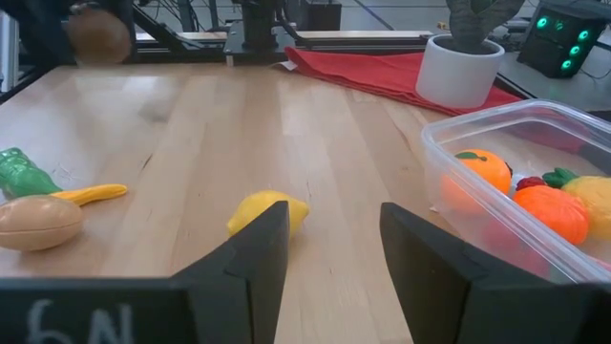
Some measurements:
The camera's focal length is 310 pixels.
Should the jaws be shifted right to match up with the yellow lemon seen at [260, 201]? no
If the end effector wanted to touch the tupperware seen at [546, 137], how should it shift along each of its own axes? right 23.5cm, down 2.3cm and forward 20.9cm
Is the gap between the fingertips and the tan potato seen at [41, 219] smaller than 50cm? yes
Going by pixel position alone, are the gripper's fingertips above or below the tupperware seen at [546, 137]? below
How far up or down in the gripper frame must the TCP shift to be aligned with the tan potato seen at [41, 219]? down 5.5cm
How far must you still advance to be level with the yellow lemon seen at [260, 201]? 11.2cm
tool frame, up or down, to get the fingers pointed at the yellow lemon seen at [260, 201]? down
